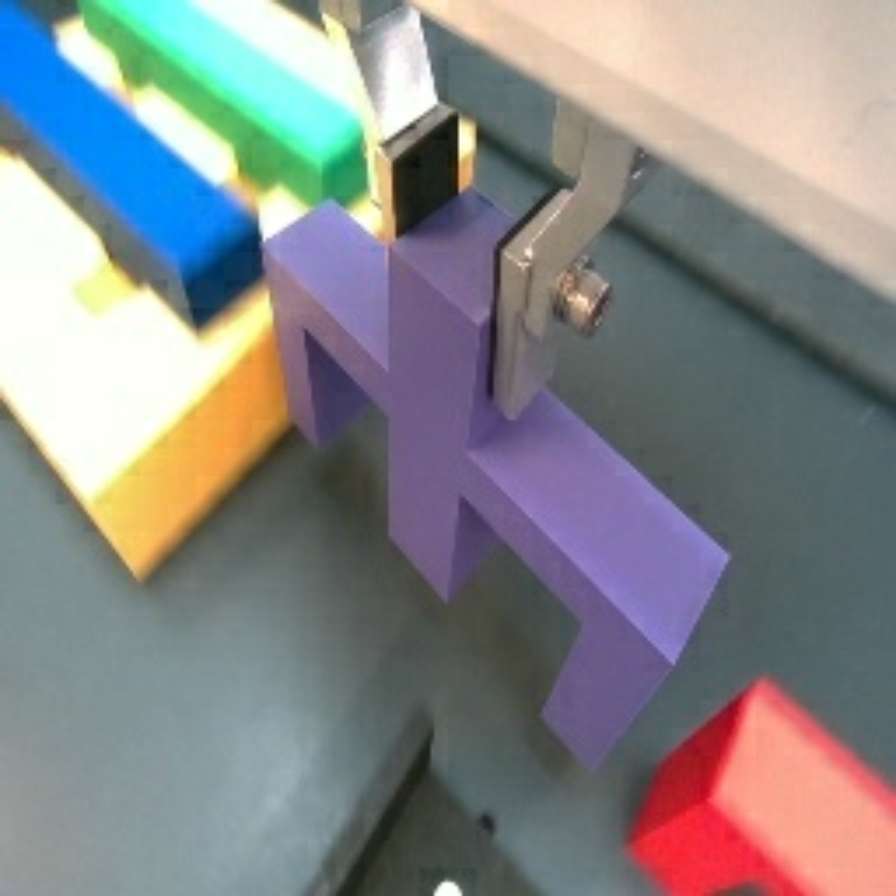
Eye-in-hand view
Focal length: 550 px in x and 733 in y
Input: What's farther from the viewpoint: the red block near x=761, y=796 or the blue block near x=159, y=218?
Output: I'd go with the blue block.
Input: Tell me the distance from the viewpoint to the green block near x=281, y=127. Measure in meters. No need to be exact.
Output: Close to 0.24 m.
